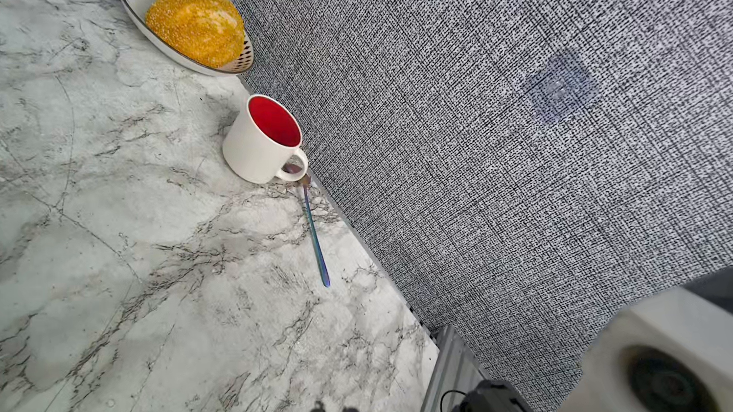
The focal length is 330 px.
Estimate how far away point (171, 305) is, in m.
0.312
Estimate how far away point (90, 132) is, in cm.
34.0
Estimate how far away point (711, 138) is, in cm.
38.3
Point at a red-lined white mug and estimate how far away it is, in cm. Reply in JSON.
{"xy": [263, 139], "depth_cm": 40.0}
